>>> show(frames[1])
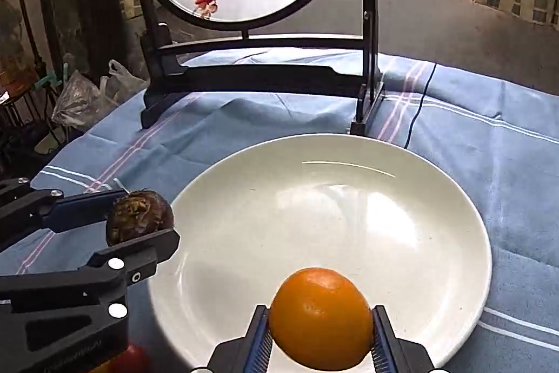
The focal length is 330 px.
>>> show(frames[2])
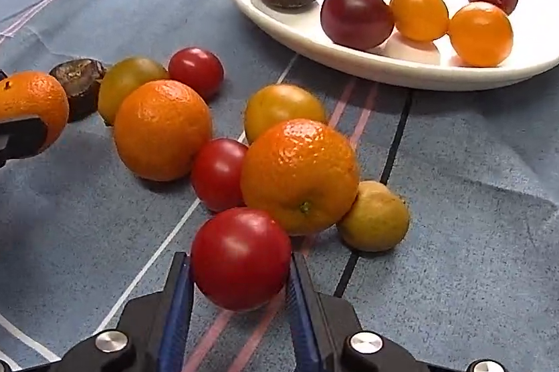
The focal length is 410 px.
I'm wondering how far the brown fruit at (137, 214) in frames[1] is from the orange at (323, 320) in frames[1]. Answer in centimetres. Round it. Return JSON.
{"estimate_cm": 12}
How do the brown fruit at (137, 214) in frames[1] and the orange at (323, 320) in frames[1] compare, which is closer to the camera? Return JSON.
{"estimate": "orange"}
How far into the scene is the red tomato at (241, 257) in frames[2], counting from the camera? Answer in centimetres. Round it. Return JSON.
{"estimate_cm": 11}
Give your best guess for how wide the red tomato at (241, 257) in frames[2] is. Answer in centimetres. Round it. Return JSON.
{"estimate_cm": 3}
